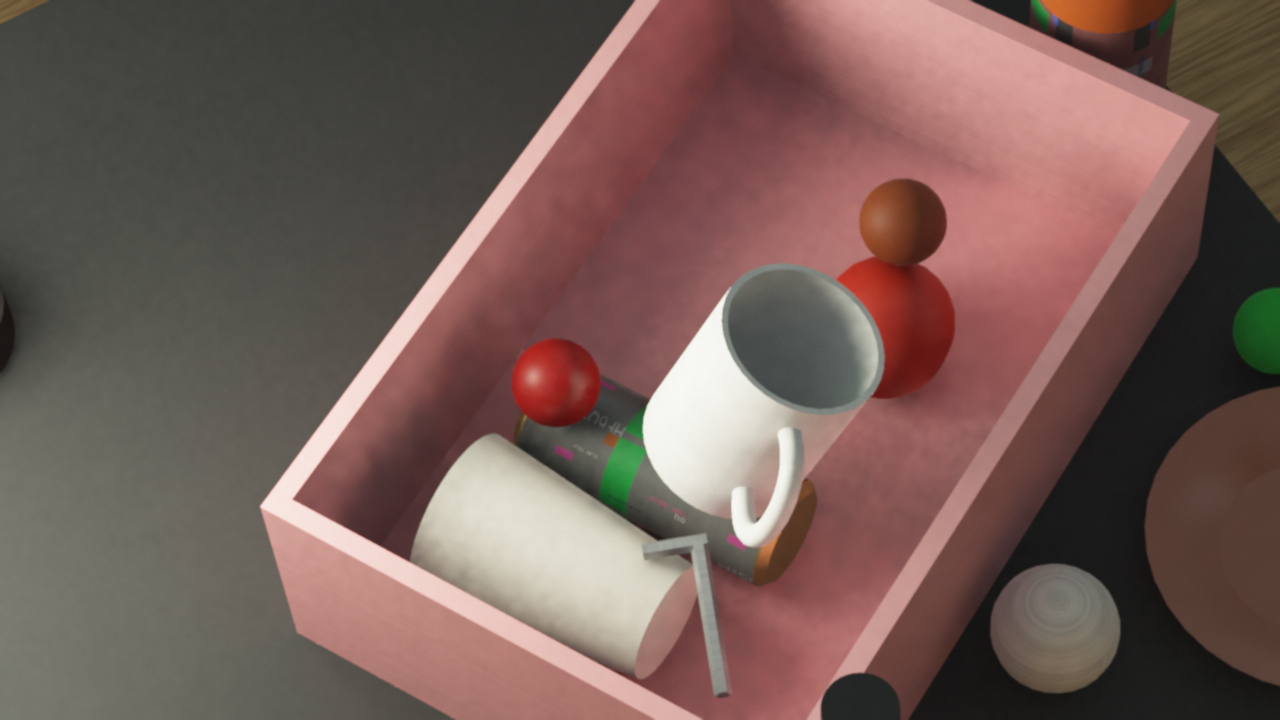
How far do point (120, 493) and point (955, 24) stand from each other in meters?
0.44

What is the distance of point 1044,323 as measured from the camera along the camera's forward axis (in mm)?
1721

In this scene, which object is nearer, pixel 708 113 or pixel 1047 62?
pixel 1047 62

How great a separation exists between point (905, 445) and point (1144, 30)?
0.718ft

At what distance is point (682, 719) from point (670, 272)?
1.022 ft

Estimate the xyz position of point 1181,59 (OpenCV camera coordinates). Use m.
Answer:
(0.373, -0.207, 2.526)

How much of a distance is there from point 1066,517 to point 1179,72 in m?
0.91

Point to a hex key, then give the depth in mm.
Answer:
(705, 601), 1576 mm

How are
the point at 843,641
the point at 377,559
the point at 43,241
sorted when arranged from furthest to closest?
1. the point at 43,241
2. the point at 843,641
3. the point at 377,559

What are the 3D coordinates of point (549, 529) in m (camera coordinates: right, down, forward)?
(-0.039, 0.074, 1.595)

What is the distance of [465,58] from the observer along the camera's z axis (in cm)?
181.9

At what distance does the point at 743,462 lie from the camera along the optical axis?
1566mm

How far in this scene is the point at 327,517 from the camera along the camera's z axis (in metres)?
1.60

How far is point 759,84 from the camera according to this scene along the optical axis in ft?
5.90

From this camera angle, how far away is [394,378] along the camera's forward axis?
1601 millimetres

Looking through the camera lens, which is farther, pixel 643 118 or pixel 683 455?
pixel 643 118

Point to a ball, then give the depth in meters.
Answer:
(1055, 628), 1.583 meters

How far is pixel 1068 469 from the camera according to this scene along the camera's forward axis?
168.4 centimetres

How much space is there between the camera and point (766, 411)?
5.036 feet
